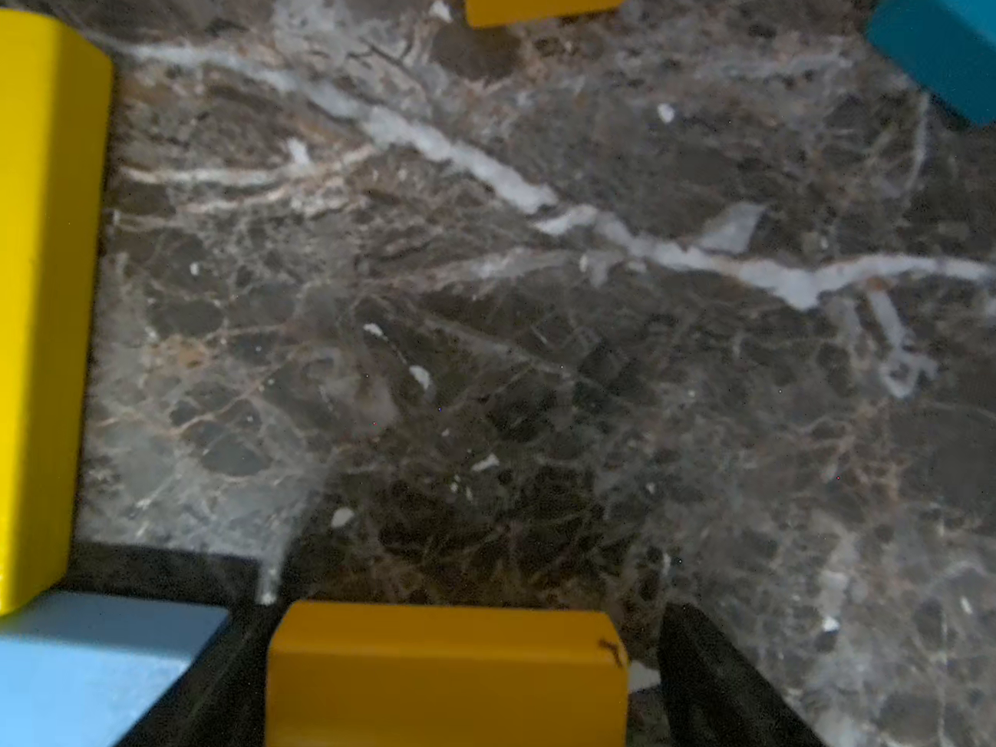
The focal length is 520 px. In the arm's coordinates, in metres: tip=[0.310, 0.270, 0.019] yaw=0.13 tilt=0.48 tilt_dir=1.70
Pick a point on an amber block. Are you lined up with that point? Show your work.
Amber block: at (447, 689)
Where the gripper would land: (469, 627)
Offset right in the image ≈ -0.003 m
Offset up in the image ≈ -0.002 m
Image right, in the arm's axes = (cos(yaw), sin(yaw)) = (cos(0.13), sin(0.13)) = (0.992, 0.130)
Image up, in the arm's axes = (-sin(yaw), cos(yaw)) = (-0.130, 0.992)
Move = offset right * image right + offset up * image up = -0.003 * (0.992, 0.130) + (-0.002) * (-0.130, 0.992) = (-0.003, -0.002) m
Goal = tip + move = (0.310, 0.270) + (-0.003, -0.002) = (0.307, 0.268) m
Length of the move = sqrt((-0.003)^2 + (-0.002)^2) = 0.004 m
Lined up (within 0.02 m)? 0.004 < 0.02, so yes
